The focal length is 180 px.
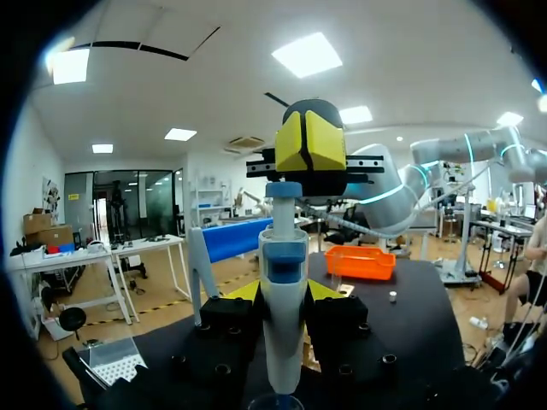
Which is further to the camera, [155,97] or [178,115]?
[178,115]

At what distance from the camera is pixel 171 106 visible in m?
2.047

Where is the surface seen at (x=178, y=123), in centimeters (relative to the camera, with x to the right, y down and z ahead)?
(-194.9, -169.1, 267.1)

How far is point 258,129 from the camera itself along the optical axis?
11.593 feet

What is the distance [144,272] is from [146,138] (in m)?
2.824

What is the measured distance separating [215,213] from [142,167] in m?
2.855

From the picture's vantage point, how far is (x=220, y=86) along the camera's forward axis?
73.90 inches

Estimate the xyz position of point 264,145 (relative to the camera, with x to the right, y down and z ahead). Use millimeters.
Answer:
(-488, -1833, 4618)

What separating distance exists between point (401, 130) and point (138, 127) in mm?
5357

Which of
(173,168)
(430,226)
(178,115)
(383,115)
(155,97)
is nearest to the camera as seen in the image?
(430,226)

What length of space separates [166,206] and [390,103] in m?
6.402

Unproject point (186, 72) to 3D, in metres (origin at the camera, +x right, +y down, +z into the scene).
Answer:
(-1.123, -1.661, 1.407)

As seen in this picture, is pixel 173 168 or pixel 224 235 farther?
pixel 173 168

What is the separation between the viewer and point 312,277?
700mm

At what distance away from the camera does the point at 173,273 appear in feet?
6.317

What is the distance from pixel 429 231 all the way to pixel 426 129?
2799mm

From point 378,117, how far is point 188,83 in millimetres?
3292

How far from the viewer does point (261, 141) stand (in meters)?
4.294

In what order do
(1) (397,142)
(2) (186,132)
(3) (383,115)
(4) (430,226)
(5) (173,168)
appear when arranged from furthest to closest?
(5) (173,168) → (1) (397,142) → (2) (186,132) → (3) (383,115) → (4) (430,226)

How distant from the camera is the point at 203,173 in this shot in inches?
183.30

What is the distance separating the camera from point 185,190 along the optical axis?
448.8 cm

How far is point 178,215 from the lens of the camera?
5293mm

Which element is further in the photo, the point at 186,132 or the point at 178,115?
the point at 186,132
